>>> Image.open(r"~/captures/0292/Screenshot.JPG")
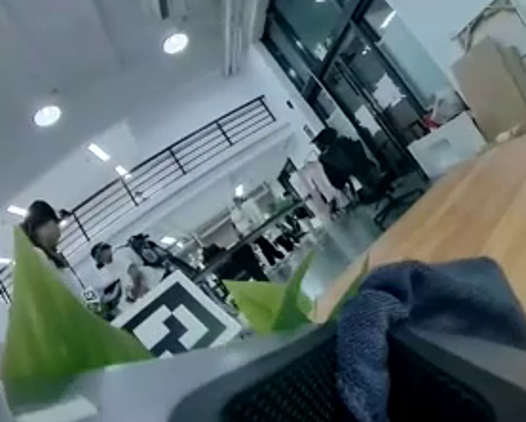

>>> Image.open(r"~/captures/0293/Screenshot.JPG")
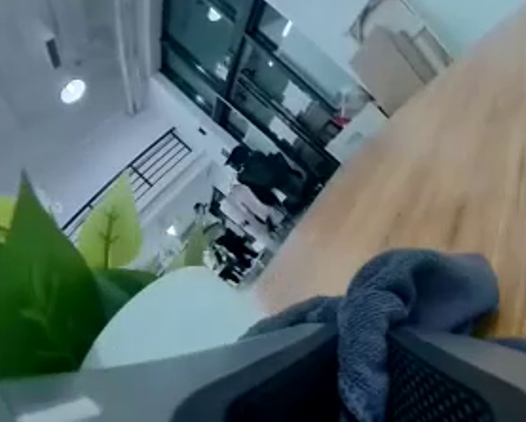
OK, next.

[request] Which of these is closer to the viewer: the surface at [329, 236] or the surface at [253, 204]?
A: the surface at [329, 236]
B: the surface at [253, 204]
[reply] A
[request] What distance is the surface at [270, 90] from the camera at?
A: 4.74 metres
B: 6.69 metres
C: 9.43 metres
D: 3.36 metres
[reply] A
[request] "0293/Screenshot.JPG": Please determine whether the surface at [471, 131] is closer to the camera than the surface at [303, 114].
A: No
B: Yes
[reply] B
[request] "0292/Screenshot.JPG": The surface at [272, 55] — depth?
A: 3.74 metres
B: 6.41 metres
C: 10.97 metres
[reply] B
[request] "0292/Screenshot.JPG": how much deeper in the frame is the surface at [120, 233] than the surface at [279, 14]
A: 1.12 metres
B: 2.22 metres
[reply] A
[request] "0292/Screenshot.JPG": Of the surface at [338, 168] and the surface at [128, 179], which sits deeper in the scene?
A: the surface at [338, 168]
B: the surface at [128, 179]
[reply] B
